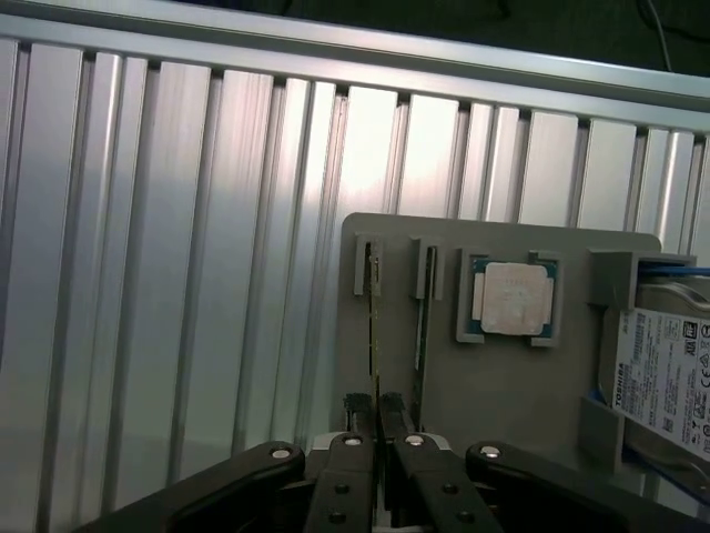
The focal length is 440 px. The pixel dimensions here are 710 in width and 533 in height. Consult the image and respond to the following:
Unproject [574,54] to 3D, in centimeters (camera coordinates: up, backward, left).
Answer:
(56.3, -112.1, -57.2)

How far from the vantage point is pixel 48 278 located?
274 mm

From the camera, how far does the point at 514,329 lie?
0.264 m

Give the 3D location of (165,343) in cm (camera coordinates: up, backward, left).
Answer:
(-4.6, -27.7, 11.9)

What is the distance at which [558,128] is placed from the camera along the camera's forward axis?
283mm

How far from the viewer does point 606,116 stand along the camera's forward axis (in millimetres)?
284

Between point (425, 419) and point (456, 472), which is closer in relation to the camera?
point (456, 472)

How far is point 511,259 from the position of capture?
0.902ft

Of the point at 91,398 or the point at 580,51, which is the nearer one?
the point at 91,398

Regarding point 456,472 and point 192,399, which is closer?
point 456,472

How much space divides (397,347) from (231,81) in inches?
7.80

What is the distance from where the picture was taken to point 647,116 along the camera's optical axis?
285 millimetres

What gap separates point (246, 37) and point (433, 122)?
13.0 centimetres

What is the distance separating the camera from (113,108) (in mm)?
275

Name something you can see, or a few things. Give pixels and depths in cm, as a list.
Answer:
- grey holder (498,389): 27.7 cm
- square silver processor chip (513,298): 26.3 cm
- white label (667,376): 21.7 cm

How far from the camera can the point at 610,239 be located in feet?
0.921

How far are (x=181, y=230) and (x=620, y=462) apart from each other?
295 mm

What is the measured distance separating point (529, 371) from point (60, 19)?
373 millimetres
